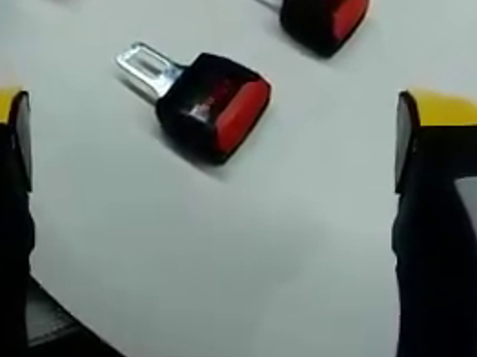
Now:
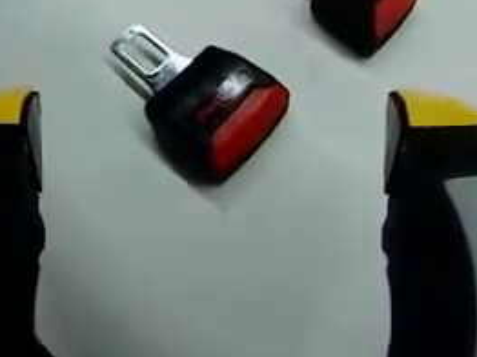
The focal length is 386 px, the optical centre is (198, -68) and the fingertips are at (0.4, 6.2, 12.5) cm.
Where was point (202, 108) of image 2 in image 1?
[204, 102]
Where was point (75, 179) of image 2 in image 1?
[96, 173]
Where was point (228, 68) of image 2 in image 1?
[221, 69]
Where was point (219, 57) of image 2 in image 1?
[212, 61]
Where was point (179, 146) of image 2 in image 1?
[186, 136]
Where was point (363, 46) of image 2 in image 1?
[325, 48]
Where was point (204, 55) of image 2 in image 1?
[200, 61]
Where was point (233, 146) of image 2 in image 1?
[232, 131]
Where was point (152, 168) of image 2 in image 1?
[161, 156]
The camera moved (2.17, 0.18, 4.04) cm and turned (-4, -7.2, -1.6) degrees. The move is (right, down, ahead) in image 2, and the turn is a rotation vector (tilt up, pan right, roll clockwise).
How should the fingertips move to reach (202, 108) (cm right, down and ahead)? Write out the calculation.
Same point in image 1: (204, 102)
Lens distortion: large, but it has little effect on this depth
With the camera's turn undone = (204, 102) rotated by (4, 7.2, 1.6) degrees = (248, 73)
Disparity in x = 248 − 202 = 46 px
Pixels from centre = 248 − 198 = 50 px
Depth = (focal length × move right − pixels from centre × move ahead) ÷ disparity = (386 × 2.17 − 50 × 4.04) ÷ 46 = (837.62 − 202) ÷ 46 = 635.62 ÷ 46 = 13.8 cm
Right of the camera ≈ 0.2 cm
Down from the camera ≈ 6.8 cm
Offset = (right, down, depth) − fingertips = (0.2, 6.8, 13.8) − (0.4, 6.2, 12.5) = (-0.2, 0.6, 1.3) cm
Between the fingers? maybe
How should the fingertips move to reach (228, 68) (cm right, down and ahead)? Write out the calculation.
Same point in image 1: (221, 69)
Lens distortion: small
With the camera's turn undone = (221, 69) rotated by (4, 7.2, 1.6) degrees = (266, 42)
Disparity in x = 266 − 228 = 38 px
Pixels from centre = 266 − 198 = 68 px
Depth = (focal length × move right − pixels from centre × move ahead) ÷ disparity = (386 × 2.17 − 68 × 4.04) ÷ 38 = (837.62 − 274.72) ÷ 38 = 562.9 ÷ 38 = 14.8 cm
Right of the camera ≈ 1.2 cm
Down from the camera ≈ 5.5 cm
Offset = (right, down, depth) − fingertips = (1.2, 5.5, 14.8) − (0.4, 6.2, 12.5) = (0.8, -0.7, 2.3) cm
Between the fingers? no
